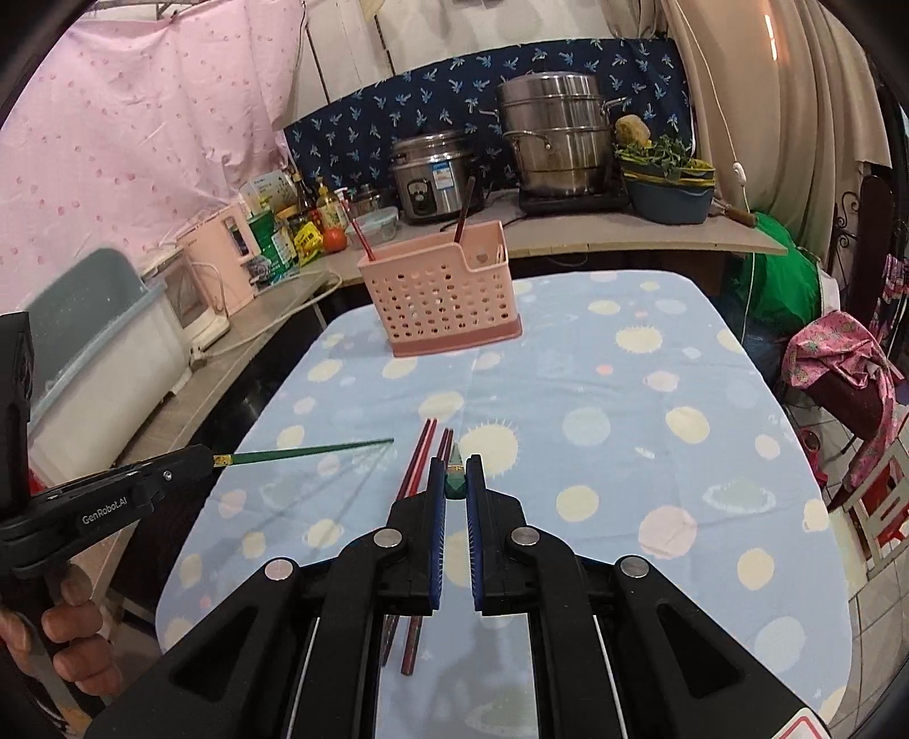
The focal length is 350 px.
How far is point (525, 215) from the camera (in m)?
0.81
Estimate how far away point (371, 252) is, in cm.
45.9
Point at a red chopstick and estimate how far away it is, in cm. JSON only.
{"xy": [415, 627], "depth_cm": 21.3}
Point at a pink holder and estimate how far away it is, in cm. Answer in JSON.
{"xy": [440, 293], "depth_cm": 43.3}
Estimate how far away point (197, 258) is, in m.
0.60
